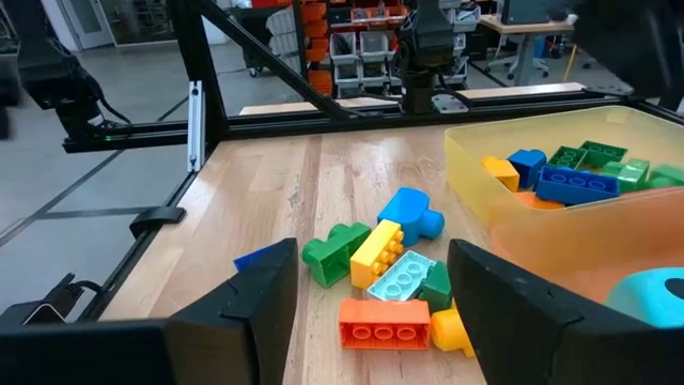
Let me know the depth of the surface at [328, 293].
1.0 feet

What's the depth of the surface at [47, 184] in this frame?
7.8 feet

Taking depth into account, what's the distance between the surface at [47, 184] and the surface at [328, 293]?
9.5 feet

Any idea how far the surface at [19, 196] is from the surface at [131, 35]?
11.7 feet

